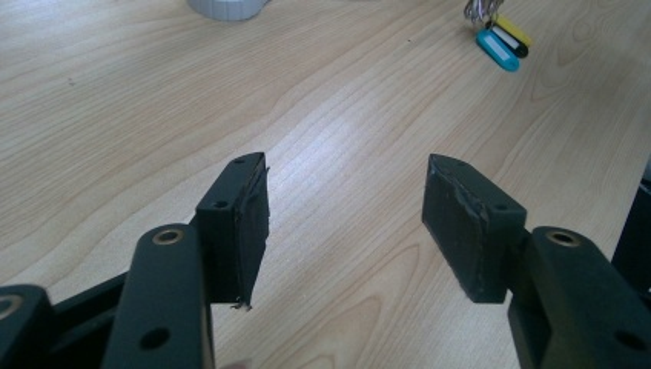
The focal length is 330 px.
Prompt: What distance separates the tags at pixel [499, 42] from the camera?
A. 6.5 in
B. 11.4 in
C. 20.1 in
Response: B

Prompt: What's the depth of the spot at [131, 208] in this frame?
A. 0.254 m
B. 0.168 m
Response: B

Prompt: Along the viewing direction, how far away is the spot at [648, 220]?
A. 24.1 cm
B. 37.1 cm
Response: A

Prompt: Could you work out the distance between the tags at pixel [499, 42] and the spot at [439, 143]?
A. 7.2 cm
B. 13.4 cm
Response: B

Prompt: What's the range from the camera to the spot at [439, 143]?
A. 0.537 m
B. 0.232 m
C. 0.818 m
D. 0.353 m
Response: B

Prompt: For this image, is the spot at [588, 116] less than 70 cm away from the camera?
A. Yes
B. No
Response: A

